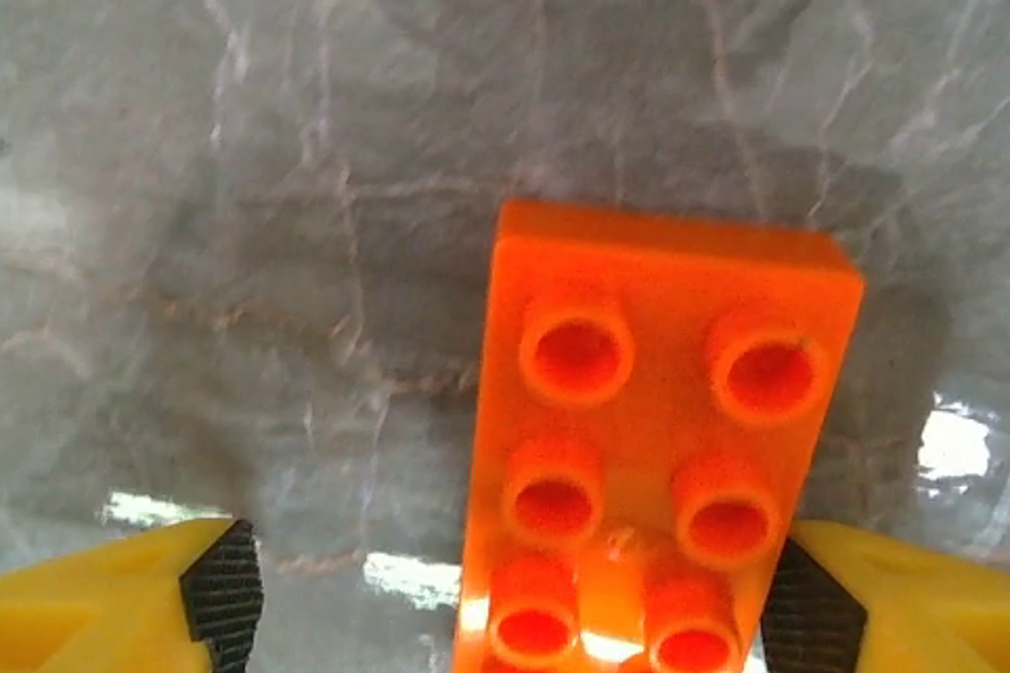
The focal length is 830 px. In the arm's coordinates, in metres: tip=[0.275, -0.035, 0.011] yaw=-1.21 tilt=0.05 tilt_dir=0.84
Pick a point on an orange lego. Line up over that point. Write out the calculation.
Orange lego: pixel (646, 483)
Where the gripper would land: (509, 558)
Gap right in the image ≈ 0.013 m
Gap up in the image ≈ 0.018 m
Image right, in the arm's axes = (cos(yaw), sin(yaw)) = (cos(-1.21), sin(-1.21)) = (0.353, -0.936)
Image up, in the arm's axes = (-sin(yaw), cos(yaw)) = (0.936, 0.353)
Move = gap right × image right + gap up × image up = 0.013 × (0.353, -0.936) + 0.018 × (0.936, 0.353) = (0.021, -0.006) m
New position = tip + move = (0.275, -0.035) + (0.021, -0.006) = (0.296, -0.041) m
Length of the move = √(0.021² + (-0.006)²) = 0.022 m
Already lined up (within 0.02 m)? 0.022 ≥ 0.02, so no
